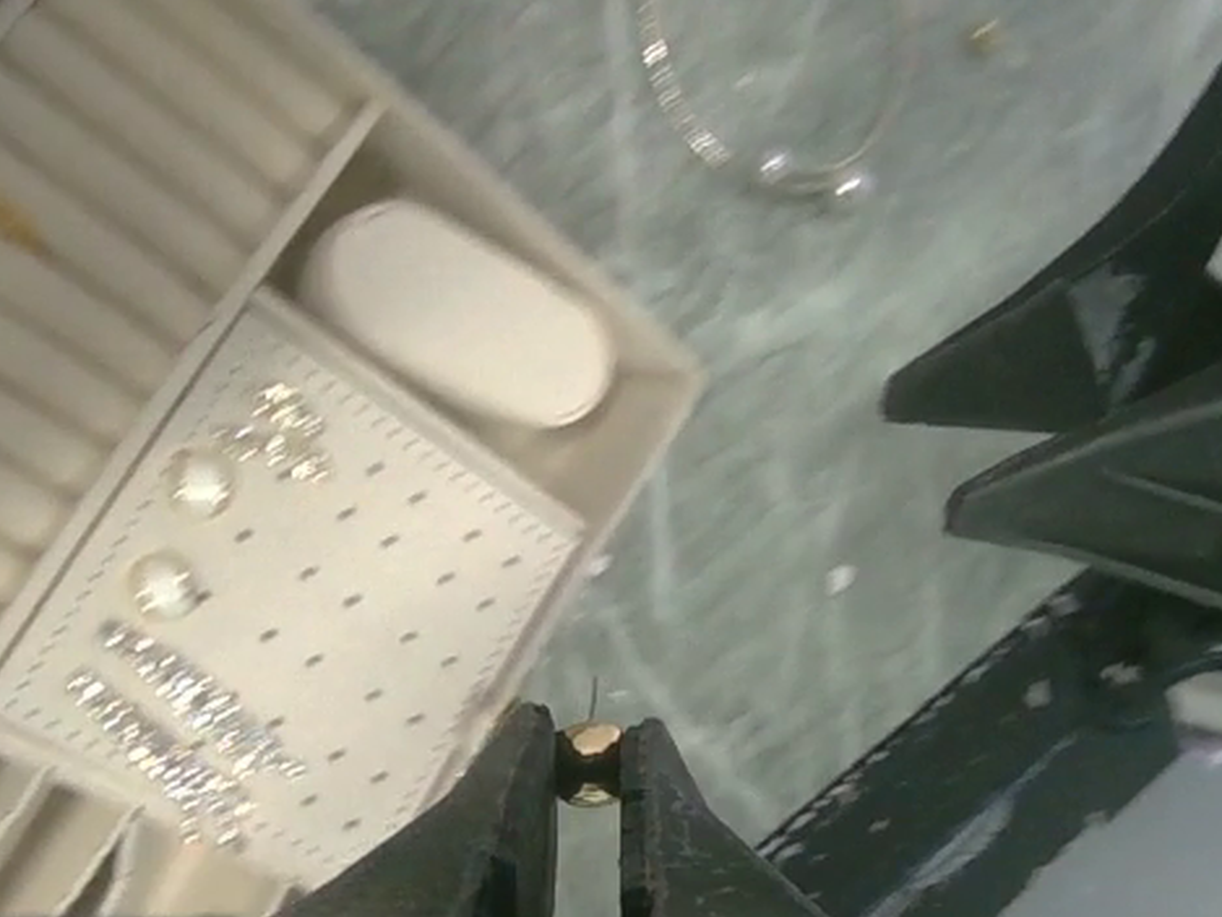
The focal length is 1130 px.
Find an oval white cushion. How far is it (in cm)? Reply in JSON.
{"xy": [449, 313], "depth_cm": 25.5}
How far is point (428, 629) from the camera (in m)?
0.270
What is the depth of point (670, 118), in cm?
36.8
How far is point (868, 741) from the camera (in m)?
0.457
